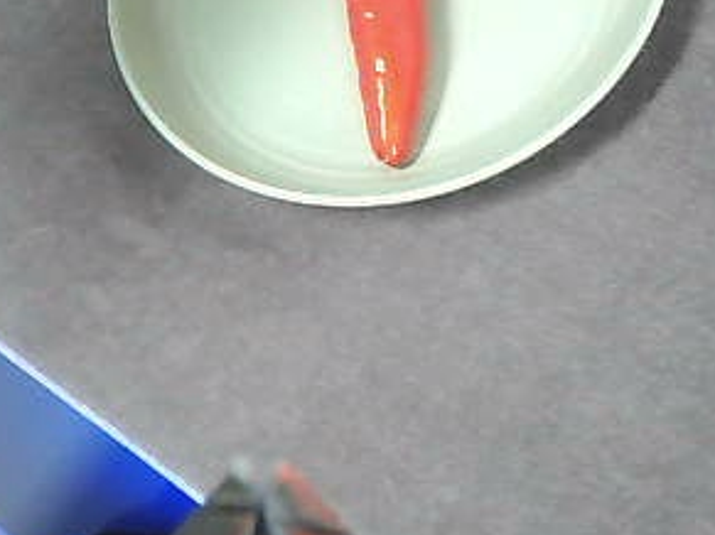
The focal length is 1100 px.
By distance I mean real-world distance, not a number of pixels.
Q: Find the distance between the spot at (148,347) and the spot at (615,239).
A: 16.1 cm
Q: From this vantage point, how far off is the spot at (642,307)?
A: 35.8 cm
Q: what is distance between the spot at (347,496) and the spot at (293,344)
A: 5.5 cm
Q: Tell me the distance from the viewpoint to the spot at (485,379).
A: 35.8 cm
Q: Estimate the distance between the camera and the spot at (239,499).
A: 11.9 cm
